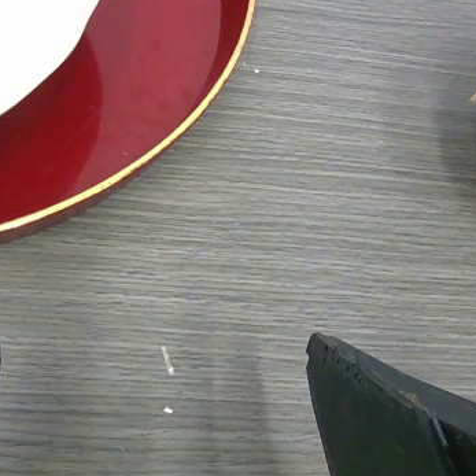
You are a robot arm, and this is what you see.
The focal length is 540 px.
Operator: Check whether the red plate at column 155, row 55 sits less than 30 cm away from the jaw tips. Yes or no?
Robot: yes
